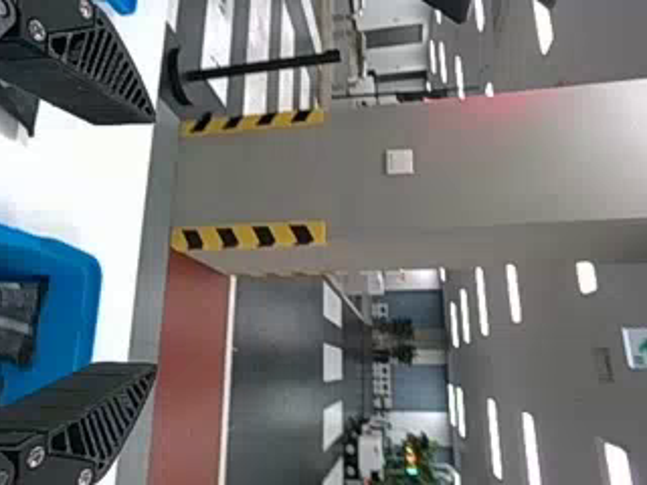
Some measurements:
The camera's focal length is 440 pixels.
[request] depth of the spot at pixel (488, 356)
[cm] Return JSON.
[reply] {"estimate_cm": 781.3}
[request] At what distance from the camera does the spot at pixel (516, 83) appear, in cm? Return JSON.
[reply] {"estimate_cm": 542.0}
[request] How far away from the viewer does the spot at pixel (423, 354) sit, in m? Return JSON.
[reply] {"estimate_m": 12.479}
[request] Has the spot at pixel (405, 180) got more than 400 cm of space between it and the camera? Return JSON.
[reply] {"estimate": false}
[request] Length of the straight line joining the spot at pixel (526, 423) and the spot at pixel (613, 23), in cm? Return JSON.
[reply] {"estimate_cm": 451.6}
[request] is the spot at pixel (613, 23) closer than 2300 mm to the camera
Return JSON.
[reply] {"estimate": false}
